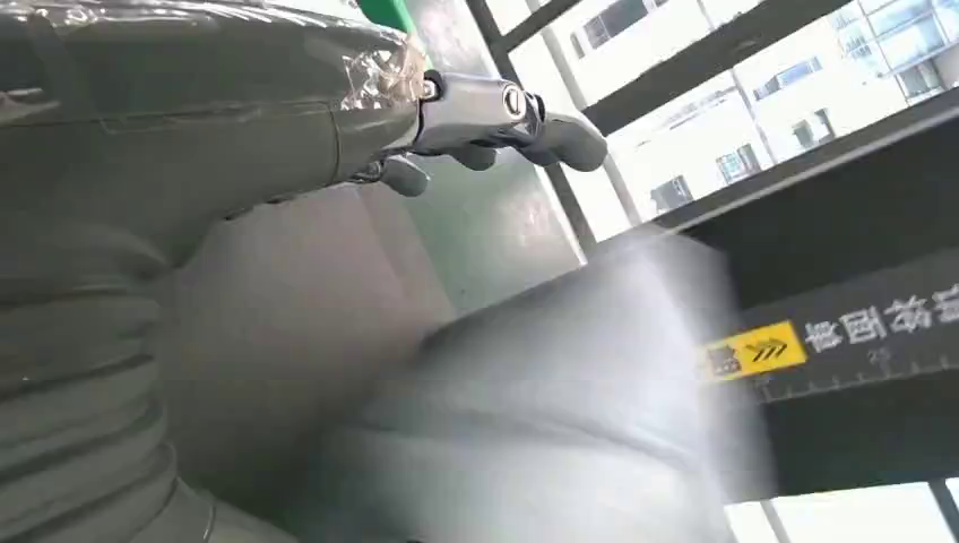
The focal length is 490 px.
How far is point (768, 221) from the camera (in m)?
0.219
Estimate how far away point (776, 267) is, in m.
0.220
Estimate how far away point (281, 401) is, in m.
0.237
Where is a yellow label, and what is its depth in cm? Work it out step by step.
Location: (763, 350)
Edges: (748, 331), (758, 372)
Span in the image = √((758 - 748)² + (372 - 331)²) = 42 px
Actual span ≈ 2.1 cm
Distance from the camera = focal length · actual span / span in the image = 490 · 2.1 / 42 = 24.5 cm
